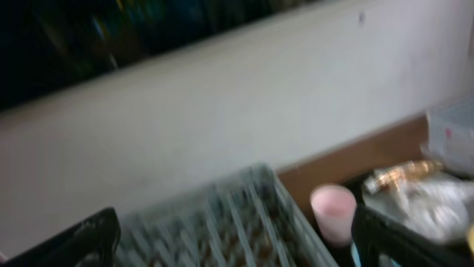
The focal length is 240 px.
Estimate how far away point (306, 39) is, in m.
0.567
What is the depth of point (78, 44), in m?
0.478
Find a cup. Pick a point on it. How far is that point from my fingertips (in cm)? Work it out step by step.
Where the fingertips would meet: at (235, 219), depth ≈ 9.5 cm
Cup: at (331, 199), depth ≈ 47.1 cm
Forward = object depth − fingertip depth = 47.1 − 9.5 = 37.6 cm
Right of the fingertips ≈ 18.5 cm
Down from the fingertips ≈ 9.4 cm
Straight-line distance = √(forward² + right² + down²) = √(37.6² + 18.5² + 9.4²) = 42.9 cm
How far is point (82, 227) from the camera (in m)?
0.075
